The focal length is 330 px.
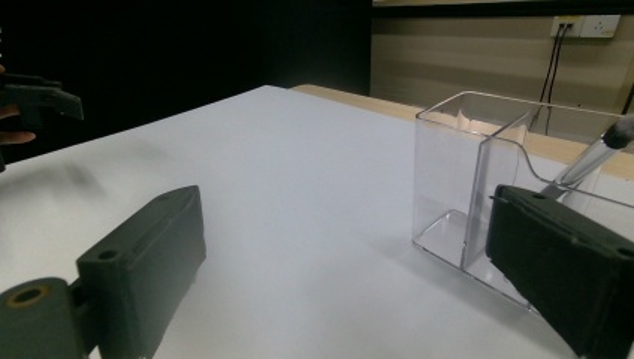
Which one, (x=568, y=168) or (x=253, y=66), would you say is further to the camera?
(x=253, y=66)

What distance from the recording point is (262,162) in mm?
385

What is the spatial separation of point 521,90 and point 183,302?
1.486 meters

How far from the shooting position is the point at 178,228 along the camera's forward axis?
8.0 centimetres

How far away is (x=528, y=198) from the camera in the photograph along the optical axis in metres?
0.082

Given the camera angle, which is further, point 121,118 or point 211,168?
point 121,118

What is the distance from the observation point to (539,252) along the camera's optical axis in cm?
7.4

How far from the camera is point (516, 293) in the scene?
0.186 m

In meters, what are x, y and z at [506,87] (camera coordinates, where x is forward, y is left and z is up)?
(1.340, -0.788, 0.379)

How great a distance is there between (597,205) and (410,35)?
5.323 feet

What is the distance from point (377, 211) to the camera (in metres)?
0.279

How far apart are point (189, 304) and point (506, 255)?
19.8cm

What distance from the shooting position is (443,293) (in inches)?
7.88

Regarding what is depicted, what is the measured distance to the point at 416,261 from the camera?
8.89 inches

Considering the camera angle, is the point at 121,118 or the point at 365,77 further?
the point at 365,77

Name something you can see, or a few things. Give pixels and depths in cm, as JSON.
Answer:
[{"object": "stick", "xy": [591, 160], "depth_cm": 12.3}, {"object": "box", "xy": [479, 186], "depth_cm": 17.7}]

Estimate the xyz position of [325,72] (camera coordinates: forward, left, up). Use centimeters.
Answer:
(126.3, -3.5, 41.4)
